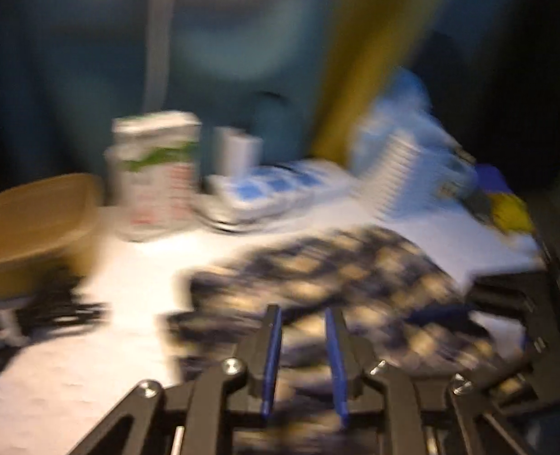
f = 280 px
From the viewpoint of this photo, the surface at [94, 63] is 0.18m away.
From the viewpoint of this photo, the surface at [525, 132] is 0.65m away.
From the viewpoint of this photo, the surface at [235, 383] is 0.07m away.
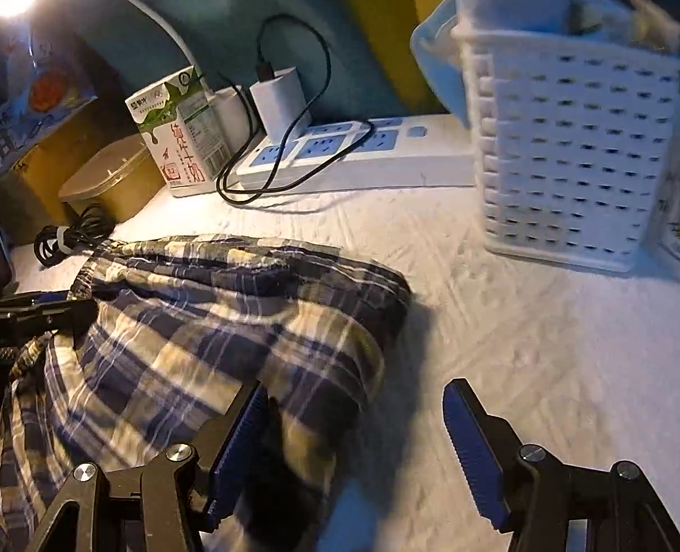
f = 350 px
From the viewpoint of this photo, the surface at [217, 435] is 0.08m away.
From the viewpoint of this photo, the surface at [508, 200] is 0.15m away.
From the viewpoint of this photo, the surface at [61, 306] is 0.17m away.
